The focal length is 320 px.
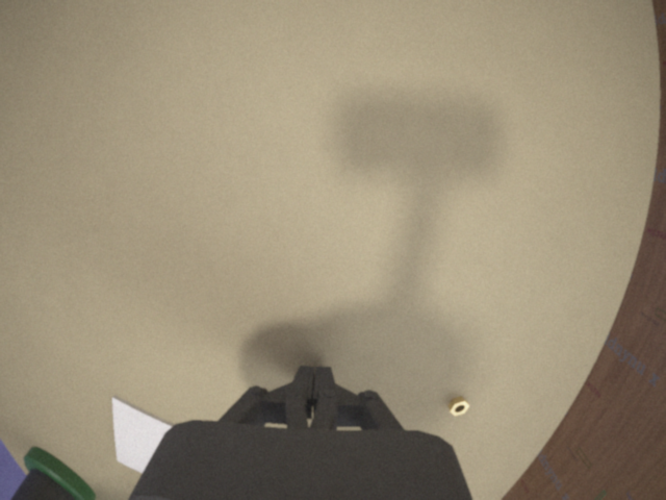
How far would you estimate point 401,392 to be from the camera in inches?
5.74

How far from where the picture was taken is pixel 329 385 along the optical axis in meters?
0.12

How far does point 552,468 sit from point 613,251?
0.47 metres

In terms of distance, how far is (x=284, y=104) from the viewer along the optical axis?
0.350 ft

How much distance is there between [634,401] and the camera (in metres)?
0.24

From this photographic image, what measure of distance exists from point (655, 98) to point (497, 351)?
0.603 feet

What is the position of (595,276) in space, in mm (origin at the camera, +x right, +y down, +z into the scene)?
(145, 15, 132)

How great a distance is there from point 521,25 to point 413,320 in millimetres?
142

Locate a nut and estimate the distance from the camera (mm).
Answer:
(459, 407), 150 mm

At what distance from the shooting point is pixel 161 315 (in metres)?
0.13

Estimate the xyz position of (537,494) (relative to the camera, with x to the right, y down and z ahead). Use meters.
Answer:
(0.356, 0.425, 0.351)

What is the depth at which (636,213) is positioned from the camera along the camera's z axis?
0.401ft

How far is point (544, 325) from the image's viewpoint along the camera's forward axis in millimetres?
139

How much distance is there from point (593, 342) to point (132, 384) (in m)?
0.28

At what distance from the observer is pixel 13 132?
9.9 centimetres
